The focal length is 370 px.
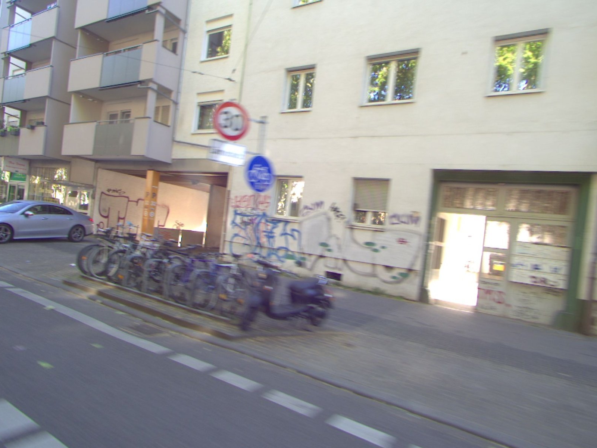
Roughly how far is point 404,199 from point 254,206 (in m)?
5.03

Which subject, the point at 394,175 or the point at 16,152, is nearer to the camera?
the point at 394,175

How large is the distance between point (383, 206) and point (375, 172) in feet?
3.10

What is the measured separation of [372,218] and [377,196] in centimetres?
62

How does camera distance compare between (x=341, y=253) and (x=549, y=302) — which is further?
(x=341, y=253)

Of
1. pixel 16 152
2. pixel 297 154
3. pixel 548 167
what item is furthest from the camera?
pixel 16 152

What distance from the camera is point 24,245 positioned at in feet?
38.9

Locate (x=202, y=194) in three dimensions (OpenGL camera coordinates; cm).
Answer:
(-627, 184, -2377)

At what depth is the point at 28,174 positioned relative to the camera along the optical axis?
20.9 meters

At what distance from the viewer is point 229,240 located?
13.0 meters

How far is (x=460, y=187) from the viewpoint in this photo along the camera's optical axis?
1006 centimetres

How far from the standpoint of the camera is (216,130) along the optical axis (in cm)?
555

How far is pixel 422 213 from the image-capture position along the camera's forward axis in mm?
9897

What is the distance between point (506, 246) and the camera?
30.8 ft

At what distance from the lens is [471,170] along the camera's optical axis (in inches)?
371

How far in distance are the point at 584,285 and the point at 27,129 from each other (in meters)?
26.8

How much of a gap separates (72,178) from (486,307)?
1932 cm

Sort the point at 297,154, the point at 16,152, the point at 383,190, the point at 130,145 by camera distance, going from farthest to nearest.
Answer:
the point at 16,152
the point at 130,145
the point at 297,154
the point at 383,190

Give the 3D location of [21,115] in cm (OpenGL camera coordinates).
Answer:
(-1631, 611, -2125)

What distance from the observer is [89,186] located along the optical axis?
1753 centimetres

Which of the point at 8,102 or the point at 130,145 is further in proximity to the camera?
the point at 8,102

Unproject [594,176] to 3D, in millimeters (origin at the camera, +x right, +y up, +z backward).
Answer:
(6461, 997, -8336)

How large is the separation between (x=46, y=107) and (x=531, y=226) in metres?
20.5
